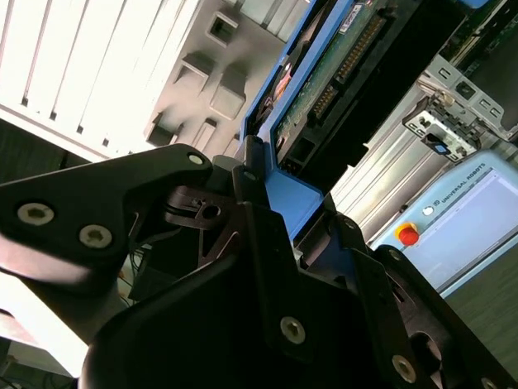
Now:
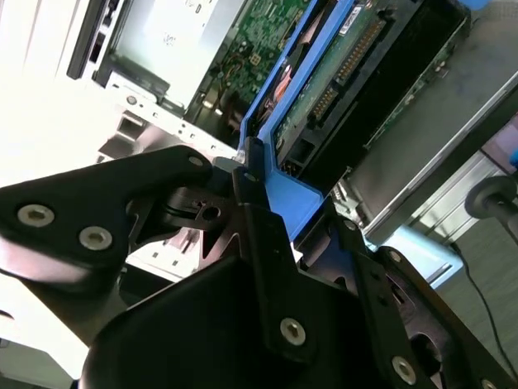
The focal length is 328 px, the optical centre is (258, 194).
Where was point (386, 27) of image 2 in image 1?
moved
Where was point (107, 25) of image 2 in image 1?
out of view
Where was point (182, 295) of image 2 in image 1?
on the gripper
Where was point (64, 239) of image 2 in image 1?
on the gripper
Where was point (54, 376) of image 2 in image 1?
hidden
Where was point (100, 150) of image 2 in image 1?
[184, 59]
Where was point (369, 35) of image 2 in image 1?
moved
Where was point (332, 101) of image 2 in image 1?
moved
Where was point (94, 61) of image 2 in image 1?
out of view
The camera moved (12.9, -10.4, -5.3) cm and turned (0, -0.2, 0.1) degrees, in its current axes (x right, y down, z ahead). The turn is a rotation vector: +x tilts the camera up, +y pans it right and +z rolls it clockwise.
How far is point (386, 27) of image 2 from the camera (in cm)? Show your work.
Match in image 1: it moved, so can't triangulate
Depth by eye ≈ 11.1 cm
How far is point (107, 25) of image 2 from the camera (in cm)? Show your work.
Match in image 1: out of view, so can't triangulate
Depth by eye ≈ 25.8 cm
